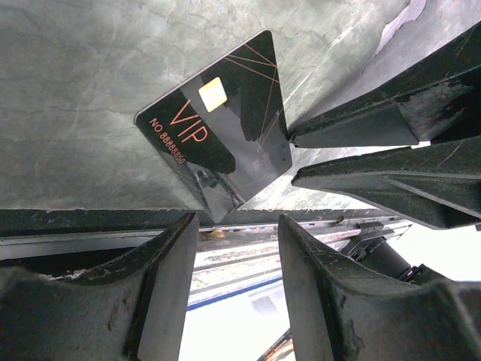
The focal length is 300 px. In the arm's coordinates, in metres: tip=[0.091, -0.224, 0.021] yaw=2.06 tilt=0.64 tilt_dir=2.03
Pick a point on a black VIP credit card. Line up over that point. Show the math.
Black VIP credit card: pixel (218, 128)
Where the gripper would land: (228, 203)
Gap right in the image: about -0.002 m
Gap up in the image: about 0.052 m
Image right, in the arm's axes = (cos(yaw), sin(yaw)) = (cos(2.06), sin(2.06)) = (-0.470, 0.883)
Image up, in the arm's axes = (-sin(yaw), cos(yaw)) = (-0.883, -0.470)
Move = gap right * image right + gap up * image up = -0.002 * (-0.470, 0.883) + 0.052 * (-0.883, -0.470) = (-0.045, -0.026) m
New position = tip + move = (0.091, -0.224) + (-0.045, -0.026) = (0.046, -0.250) m
Distance to move = sqrt((-0.045)^2 + (-0.026)^2) = 0.052 m
Already lined up (within 0.02 m)? 0.052 >= 0.02, so no
